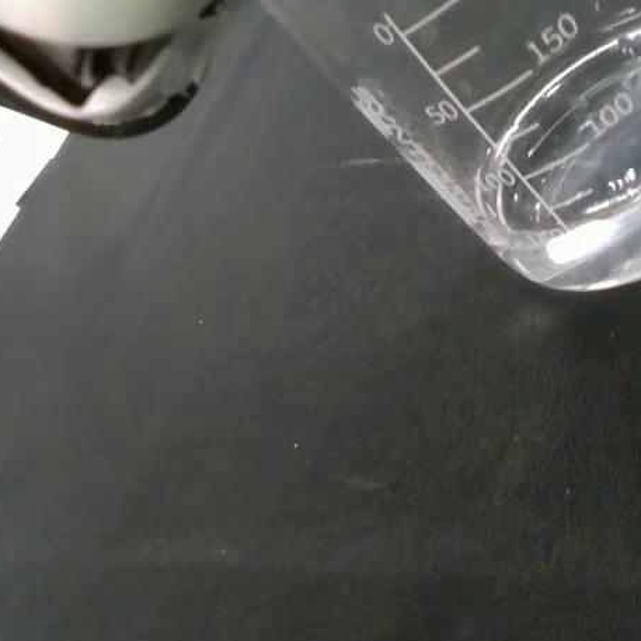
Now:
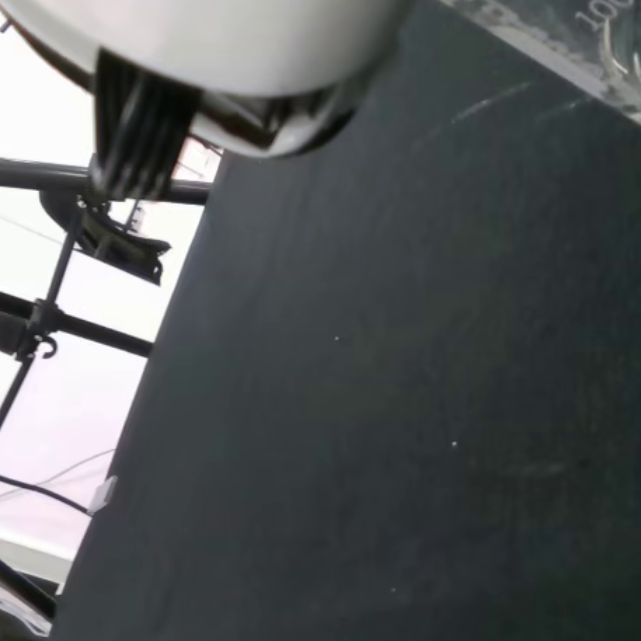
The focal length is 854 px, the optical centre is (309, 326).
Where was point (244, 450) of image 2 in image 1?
[87, 398]
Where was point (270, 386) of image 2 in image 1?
[123, 345]
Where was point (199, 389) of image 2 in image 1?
[41, 324]
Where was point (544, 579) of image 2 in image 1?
[349, 566]
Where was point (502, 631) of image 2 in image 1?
[308, 599]
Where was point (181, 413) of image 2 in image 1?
[16, 341]
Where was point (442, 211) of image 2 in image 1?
[319, 242]
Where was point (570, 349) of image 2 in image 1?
[402, 396]
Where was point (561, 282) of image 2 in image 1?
[406, 341]
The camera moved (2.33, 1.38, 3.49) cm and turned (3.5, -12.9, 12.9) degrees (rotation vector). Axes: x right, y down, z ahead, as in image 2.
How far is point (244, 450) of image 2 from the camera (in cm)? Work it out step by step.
Match in image 1: (87, 398)
Lens distortion: small
With the camera's turn undone = (87, 398) rotated by (-3.5, 12.9, -12.9) degrees = (308, 473)
Disparity in x = 308 − 244 = 64 px
Pixels from centre = 308 − 309 = -1 px
Depth = (focal length × move right − pixels from centre × move ahead) ÷ disparity = (854 × 2.33 − (-1) × 3.49) ÷ 64 = (1989.82 − (-3.49)) ÷ 64 = 1993.31 ÷ 64 = 31.1 cm
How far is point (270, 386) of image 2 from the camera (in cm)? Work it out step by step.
Match in image 1: (123, 345)
Lens distortion: small
With the camera's turn undone = (123, 345) rotated by (-3.5, 12.9, -12.9) degrees = (331, 415)
Disparity in x = 331 − 270 = 61 px
Pixels from centre = 331 − 309 = 22 px
Depth = (focal length × move right − pixels from centre × move ahead) ÷ disparity = (854 × 2.33 − 22 × 3.49) ÷ 61 = (1989.82 − 76.78) ÷ 61 = 1913.04 ÷ 61 = 31.4 cm
